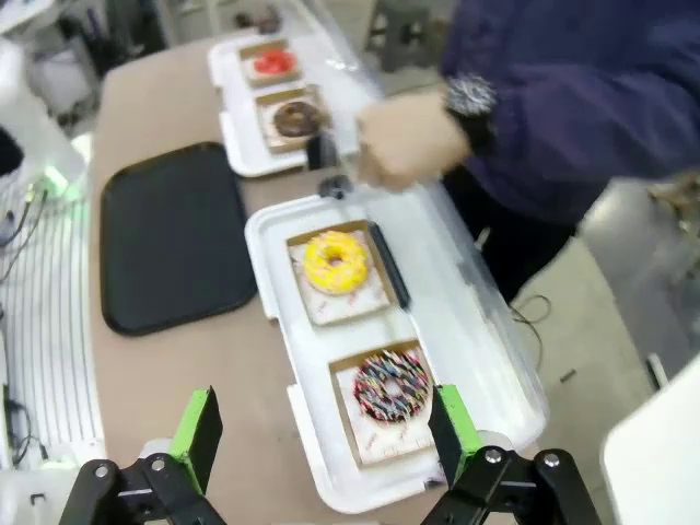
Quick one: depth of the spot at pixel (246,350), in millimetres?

around 528 millimetres

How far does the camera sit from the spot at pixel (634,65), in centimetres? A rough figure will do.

around 31 centimetres

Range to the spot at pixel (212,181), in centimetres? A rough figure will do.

around 66 centimetres

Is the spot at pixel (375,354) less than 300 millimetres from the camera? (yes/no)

no

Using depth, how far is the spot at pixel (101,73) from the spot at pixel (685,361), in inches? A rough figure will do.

around 150 inches

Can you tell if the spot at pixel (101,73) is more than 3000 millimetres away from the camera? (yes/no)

no

